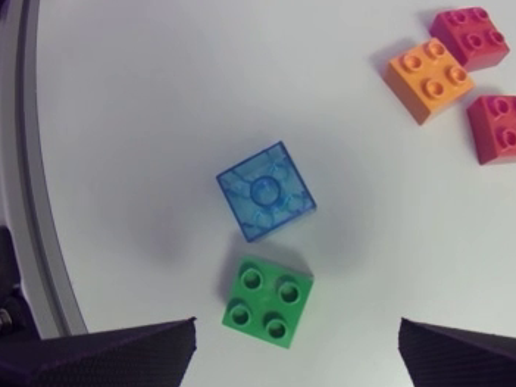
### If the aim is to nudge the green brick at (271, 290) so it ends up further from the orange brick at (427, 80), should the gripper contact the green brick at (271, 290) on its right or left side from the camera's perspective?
right

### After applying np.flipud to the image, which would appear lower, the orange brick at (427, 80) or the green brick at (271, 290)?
the orange brick

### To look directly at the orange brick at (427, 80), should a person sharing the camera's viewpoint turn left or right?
right

